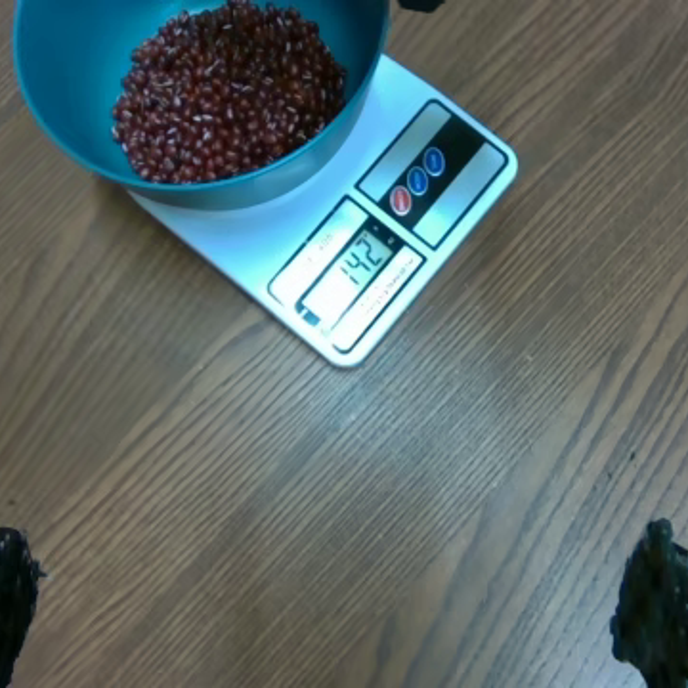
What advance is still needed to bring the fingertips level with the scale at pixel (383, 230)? 9.9 in
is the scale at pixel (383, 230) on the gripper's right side Yes
